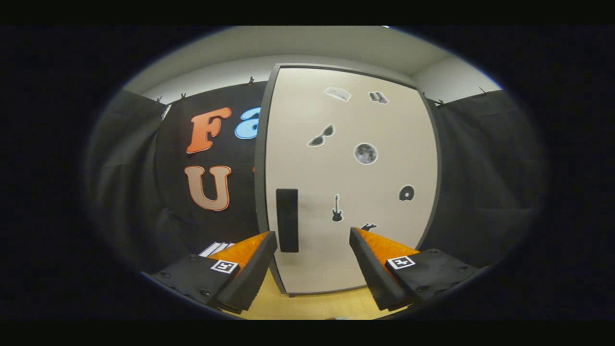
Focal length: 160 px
> What depth would a depth sensor at the camera report for the point at (373, 118), in millimeters?
265
> Please report the distance between the lens and the round moon. Give it in millimeters.
264
> Guess how far the little guitar is from the lens. Give it in millimeters.
267
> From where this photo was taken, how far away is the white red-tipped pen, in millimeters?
White red-tipped pen not visible
> How far off is the point at (402, 111) from the point at (266, 176), in millimeters?
323
